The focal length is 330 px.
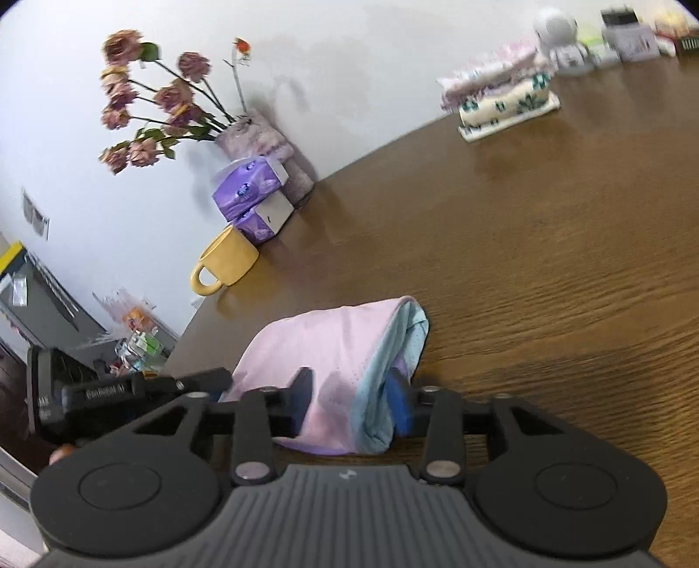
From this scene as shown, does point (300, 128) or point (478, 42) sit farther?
point (300, 128)

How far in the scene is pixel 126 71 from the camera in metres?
0.44

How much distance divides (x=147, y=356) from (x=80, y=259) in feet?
2.58

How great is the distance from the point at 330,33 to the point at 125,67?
1.444ft

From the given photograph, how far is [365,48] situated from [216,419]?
0.69 m

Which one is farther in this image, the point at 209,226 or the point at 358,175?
the point at 209,226

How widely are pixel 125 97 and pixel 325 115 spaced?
1.457 ft

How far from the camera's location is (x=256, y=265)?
580mm

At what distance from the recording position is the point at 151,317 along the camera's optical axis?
1667mm

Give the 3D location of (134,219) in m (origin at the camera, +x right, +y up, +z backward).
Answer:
(-0.879, 0.312, -1.103)

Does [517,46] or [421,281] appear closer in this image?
[421,281]

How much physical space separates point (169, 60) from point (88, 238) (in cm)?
121.9

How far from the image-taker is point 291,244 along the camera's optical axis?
53.8 cm

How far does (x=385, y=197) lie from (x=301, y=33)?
45.1 centimetres

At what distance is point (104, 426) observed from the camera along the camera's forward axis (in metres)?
0.18

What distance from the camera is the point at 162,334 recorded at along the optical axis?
5.573 ft

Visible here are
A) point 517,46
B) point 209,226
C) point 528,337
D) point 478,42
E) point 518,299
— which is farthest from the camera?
point 209,226

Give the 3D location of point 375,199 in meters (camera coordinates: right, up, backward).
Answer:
(0.038, 0.137, -0.452)

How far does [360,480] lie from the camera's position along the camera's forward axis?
0.177ft

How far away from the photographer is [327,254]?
1.380 feet

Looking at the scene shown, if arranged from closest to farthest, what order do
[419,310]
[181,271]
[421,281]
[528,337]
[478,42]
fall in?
[528,337]
[419,310]
[421,281]
[478,42]
[181,271]

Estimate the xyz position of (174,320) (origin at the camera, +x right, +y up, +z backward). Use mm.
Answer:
(-957, -132, -1604)

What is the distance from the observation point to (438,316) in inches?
8.90
